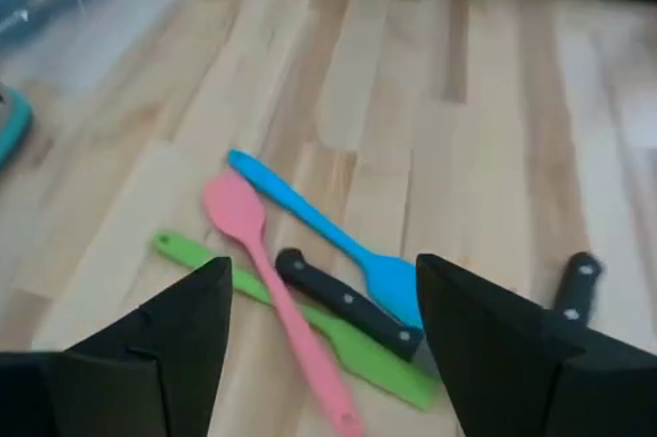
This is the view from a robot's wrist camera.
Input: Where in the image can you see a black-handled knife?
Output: (348, 305)
